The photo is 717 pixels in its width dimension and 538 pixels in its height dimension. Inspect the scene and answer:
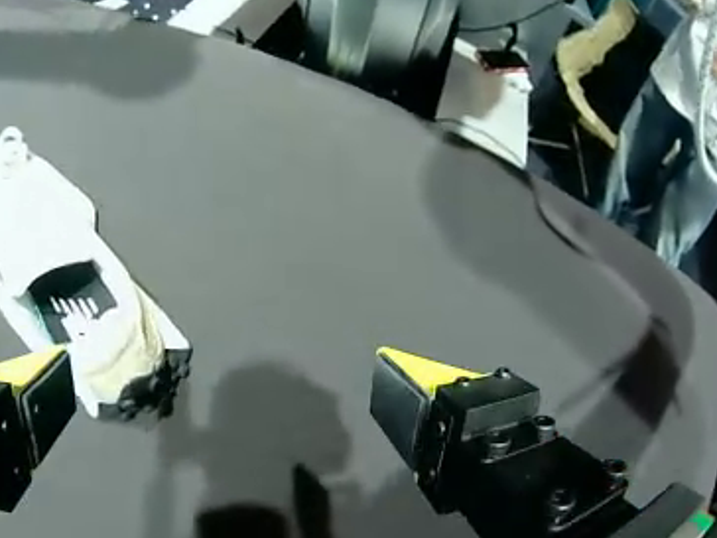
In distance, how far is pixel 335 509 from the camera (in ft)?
0.902

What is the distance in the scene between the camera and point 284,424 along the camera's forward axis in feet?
0.956

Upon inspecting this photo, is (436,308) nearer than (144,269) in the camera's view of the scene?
No

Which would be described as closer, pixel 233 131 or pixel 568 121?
pixel 233 131

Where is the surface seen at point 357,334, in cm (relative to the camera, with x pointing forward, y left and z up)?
(33.4, -0.1, -5.2)

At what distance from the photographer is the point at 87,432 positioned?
0.245 meters

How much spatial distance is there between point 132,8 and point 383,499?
2.151m

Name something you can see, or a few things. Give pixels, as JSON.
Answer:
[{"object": "shoe", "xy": [60, 261]}]

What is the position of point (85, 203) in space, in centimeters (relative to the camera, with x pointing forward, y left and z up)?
(30.1, 23.4, 5.2)

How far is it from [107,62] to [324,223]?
329 millimetres

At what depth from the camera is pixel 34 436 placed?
7.3cm

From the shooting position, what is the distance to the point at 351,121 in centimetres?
42.2

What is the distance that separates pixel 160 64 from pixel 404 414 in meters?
0.464

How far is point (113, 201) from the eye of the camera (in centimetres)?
32.1

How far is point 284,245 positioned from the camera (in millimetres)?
347

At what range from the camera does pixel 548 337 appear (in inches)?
14.87

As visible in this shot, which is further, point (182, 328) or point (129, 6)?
point (129, 6)

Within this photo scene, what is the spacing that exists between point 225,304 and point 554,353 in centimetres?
31.0
